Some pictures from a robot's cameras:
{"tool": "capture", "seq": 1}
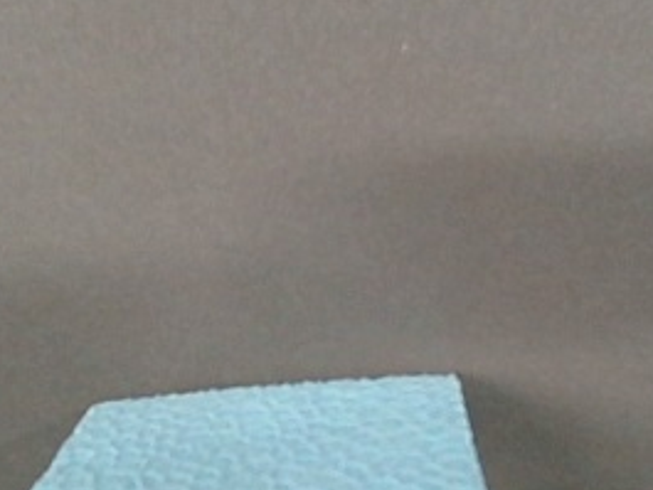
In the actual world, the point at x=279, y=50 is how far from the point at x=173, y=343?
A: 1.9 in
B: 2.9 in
A: 1.9 in
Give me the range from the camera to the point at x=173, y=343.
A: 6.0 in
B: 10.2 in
A: 6.0 in
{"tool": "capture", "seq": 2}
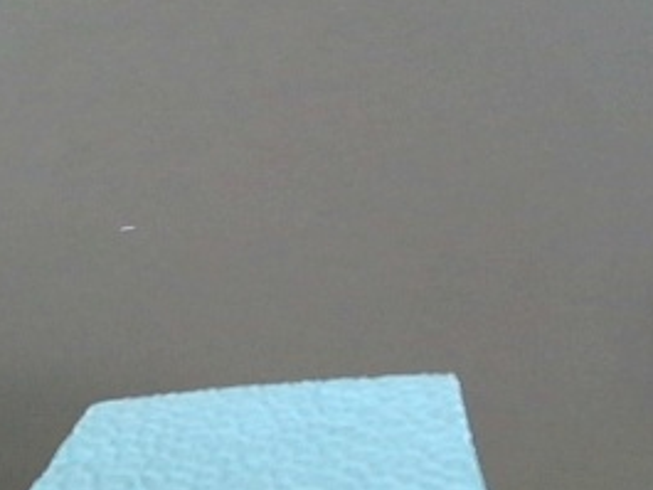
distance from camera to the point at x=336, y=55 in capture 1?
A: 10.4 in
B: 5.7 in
B: 5.7 in
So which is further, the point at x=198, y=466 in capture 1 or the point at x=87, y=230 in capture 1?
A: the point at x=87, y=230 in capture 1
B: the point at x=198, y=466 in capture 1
A: the point at x=87, y=230 in capture 1
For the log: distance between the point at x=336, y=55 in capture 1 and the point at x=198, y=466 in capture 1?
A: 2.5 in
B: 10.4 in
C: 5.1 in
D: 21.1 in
A: 2.5 in
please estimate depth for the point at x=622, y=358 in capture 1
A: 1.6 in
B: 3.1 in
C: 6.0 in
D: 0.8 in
C: 6.0 in
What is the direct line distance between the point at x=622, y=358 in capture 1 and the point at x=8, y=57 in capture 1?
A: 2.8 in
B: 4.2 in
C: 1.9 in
B: 4.2 in
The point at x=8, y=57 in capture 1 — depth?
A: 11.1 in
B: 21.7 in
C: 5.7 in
C: 5.7 in
